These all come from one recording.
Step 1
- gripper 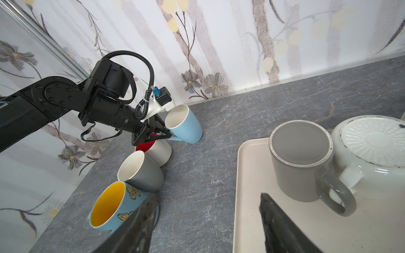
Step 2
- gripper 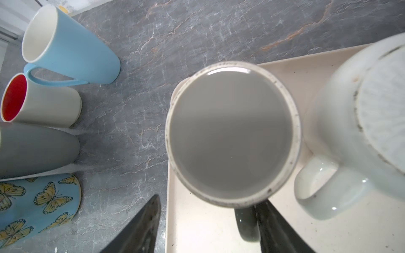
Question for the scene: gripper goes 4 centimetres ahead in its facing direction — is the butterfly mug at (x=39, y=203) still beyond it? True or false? true
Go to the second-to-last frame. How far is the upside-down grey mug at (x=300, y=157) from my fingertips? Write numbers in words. fifteen centimetres
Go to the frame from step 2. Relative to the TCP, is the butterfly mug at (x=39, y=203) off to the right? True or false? false
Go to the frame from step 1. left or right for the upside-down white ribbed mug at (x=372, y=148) right
